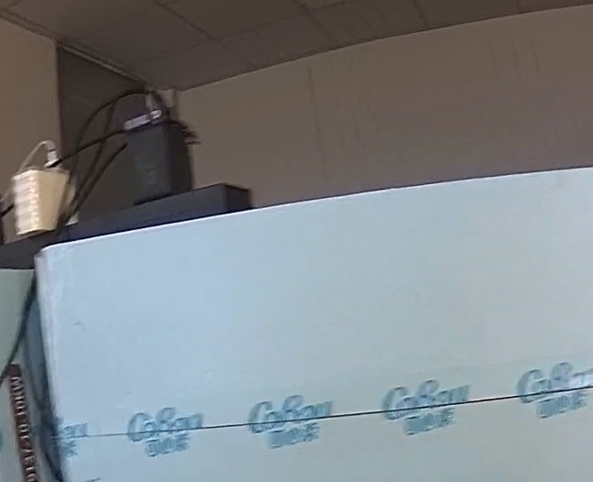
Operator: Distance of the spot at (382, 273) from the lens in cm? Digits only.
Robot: 42.7
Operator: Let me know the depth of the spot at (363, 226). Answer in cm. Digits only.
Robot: 43.2
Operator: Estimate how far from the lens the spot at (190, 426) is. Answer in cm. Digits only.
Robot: 43.7
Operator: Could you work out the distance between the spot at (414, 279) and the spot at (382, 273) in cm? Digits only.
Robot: 2.0
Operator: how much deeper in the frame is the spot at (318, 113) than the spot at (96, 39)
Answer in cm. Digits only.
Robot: 63.2
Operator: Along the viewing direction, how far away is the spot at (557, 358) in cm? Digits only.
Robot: 40.3
